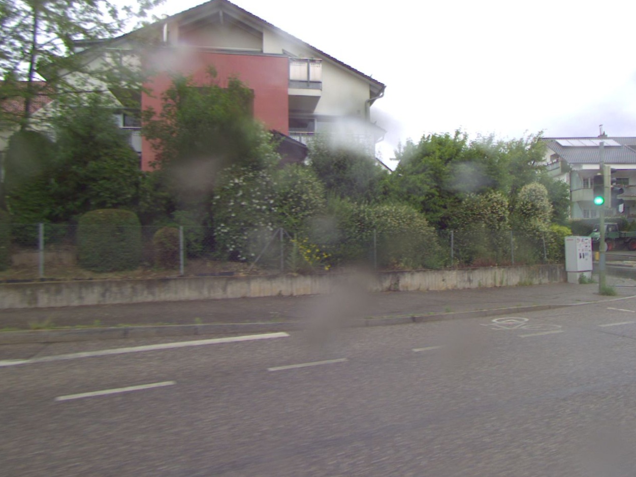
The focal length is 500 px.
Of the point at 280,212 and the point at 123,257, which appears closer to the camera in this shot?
the point at 123,257

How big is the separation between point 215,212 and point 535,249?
10342 millimetres

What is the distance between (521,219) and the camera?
53.1ft

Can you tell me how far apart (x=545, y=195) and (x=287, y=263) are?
1194cm

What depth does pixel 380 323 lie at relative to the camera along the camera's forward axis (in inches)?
309

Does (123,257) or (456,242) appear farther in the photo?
(456,242)

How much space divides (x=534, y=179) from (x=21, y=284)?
1658 cm

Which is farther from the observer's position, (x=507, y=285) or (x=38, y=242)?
(x=507, y=285)

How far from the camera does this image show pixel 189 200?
39.0 feet

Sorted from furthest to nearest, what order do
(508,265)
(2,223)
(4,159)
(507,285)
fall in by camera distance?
1. (508,265)
2. (507,285)
3. (4,159)
4. (2,223)

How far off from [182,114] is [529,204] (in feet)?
37.8

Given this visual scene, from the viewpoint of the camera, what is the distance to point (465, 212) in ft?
46.6

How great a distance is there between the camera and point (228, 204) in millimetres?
11076

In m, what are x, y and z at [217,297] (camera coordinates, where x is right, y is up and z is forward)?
(-2.04, -1.16, 10.29)

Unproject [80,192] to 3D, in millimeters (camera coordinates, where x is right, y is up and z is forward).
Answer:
(-4966, 931, 10686)

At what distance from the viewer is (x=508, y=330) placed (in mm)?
7379

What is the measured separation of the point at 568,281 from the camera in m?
14.8

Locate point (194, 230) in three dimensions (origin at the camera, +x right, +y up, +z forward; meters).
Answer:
(-2.78, 0.17, 11.43)

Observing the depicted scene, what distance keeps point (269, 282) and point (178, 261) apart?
199cm

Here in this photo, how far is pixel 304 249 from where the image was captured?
467 inches

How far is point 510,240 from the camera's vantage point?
15181 mm

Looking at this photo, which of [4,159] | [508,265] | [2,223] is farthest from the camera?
[508,265]

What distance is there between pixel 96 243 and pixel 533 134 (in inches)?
609
